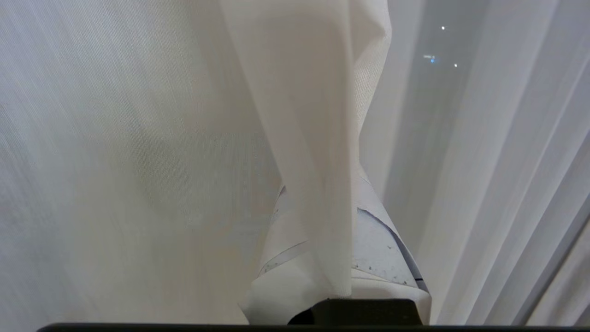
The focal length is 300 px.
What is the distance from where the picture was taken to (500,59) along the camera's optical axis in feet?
1.362

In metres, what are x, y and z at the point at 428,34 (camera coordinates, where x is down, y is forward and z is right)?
(-0.170, 0.372, 0.165)

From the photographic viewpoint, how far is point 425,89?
0.411 metres

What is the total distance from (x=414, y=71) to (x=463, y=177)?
0.758 ft

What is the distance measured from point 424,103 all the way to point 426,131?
4.7 cm

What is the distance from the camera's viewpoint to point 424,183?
503 millimetres

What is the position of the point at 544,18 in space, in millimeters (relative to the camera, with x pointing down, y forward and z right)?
(-204, 401, 331)

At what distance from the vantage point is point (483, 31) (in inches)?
15.01

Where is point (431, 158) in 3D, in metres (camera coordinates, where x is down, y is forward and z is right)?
(-0.019, 0.477, 0.214)

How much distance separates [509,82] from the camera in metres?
0.441

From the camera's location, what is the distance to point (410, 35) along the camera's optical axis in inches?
14.50

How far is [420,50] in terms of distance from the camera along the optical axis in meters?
0.382

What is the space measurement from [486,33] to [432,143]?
6.26 inches

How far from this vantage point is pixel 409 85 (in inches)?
15.83

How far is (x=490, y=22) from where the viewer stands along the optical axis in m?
0.379

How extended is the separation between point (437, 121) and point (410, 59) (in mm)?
110
